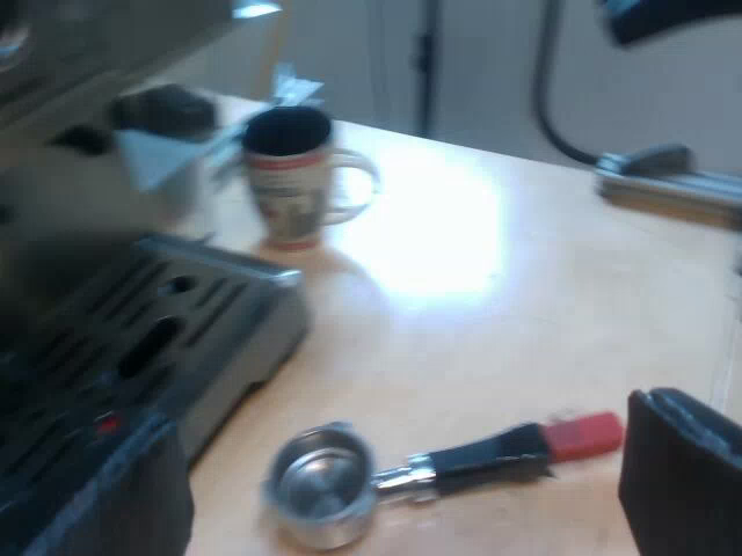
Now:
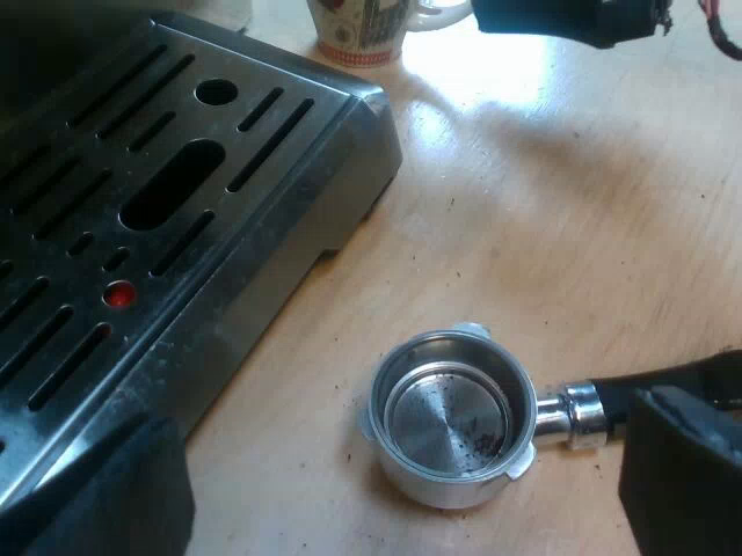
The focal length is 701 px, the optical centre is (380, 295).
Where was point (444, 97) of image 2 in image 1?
[358, 265]
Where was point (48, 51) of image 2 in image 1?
[72, 269]
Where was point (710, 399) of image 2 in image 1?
[504, 459]
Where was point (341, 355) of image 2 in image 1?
[267, 452]
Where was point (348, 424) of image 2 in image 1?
[268, 498]
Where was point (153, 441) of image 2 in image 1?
on the gripper
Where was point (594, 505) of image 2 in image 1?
[431, 539]
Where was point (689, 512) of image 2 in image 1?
on the gripper
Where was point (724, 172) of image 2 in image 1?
[551, 303]
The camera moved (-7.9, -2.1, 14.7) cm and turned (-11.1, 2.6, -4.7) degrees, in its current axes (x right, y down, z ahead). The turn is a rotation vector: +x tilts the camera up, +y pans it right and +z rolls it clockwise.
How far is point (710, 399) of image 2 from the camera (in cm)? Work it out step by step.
Same point in image 1: (504, 459)
Lens distortion: small
Corrected for the turn = (504, 459) rotated by (11.1, -2.6, 4.7) degrees = (461, 328)
Shift in x = 461 - 710 = -249 px
Pixels from centre = 461 - 380 = 81 px
Depth = (focal length * move right - pixels from centre * move ahead) / shift = (701 * (-7.9) - 81 * 14.7) / (-249) = (-5537.9 - 1190.7) / (-249) = -6728.6 / (-249) = 27.0 cm
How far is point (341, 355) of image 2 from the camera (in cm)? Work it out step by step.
Same point in image 1: (267, 452)
Lens distortion: small
Corrected for the turn = (267, 452) rotated by (11.1, -2.6, 4.7) degrees = (230, 304)
Shift in x = 230 - 341 = -111 px
Pixels from centre = 230 - 380 = -150 px
Depth = (focal length * move right - pixels from centre * move ahead) / shift = (701 * (-7.9) - (-150) * 14.7) / (-111) = (-5537.9 - (-2205)) / (-111) = -3332.9 / (-111) = 30.0 cm
